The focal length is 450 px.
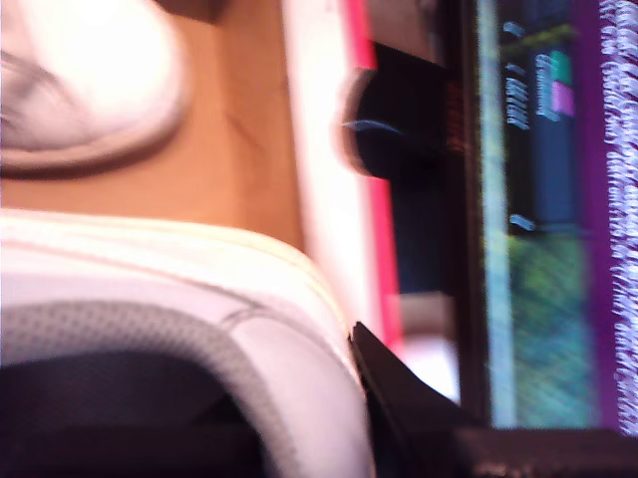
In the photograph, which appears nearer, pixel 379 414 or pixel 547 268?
pixel 379 414

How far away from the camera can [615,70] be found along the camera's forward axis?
6.40 inches

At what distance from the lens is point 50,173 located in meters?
0.206

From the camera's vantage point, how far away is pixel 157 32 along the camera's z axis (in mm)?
206

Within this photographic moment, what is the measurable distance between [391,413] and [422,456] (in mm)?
16

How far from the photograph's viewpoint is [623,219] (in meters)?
0.162

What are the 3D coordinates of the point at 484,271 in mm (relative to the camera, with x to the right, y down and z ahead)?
(70, 14, 200)

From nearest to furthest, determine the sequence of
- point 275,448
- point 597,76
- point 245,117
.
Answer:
point 275,448, point 597,76, point 245,117

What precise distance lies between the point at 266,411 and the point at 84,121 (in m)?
0.167

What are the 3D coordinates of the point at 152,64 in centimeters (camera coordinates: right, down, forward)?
(-7.7, -7.8, 20.3)

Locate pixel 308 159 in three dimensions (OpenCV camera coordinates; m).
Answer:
(-0.007, -0.035, 0.200)

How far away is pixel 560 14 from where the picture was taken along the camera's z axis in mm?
176

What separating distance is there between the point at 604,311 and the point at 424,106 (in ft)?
0.391

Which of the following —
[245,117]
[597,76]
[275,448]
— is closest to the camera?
[275,448]

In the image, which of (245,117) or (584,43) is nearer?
(584,43)

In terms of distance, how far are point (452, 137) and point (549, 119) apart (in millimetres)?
43

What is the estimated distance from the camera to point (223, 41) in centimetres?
25.3

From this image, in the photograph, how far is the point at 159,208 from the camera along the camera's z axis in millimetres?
232

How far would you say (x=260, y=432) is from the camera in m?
0.072

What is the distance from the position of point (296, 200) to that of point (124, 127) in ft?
0.272

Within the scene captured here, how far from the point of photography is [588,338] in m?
0.171

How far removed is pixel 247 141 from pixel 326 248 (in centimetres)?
8.8

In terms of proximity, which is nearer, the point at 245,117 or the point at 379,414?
the point at 379,414
